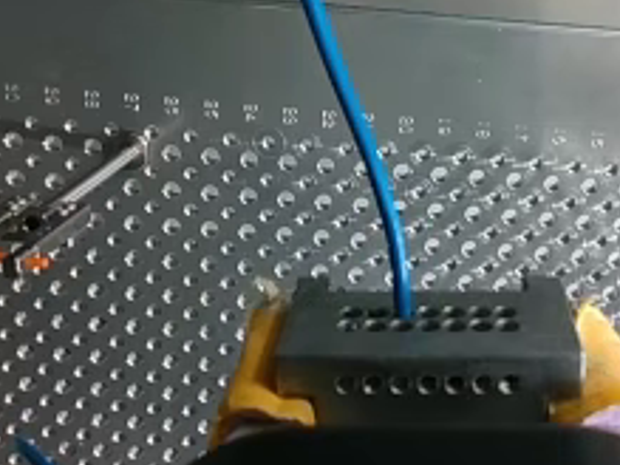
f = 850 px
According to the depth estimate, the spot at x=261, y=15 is 0.425 m from the camera.
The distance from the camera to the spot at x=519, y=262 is 0.453 m.
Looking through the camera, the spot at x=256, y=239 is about 0.464 m away.
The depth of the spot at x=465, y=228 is 0.450 m.
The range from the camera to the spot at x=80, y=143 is 0.457 m.
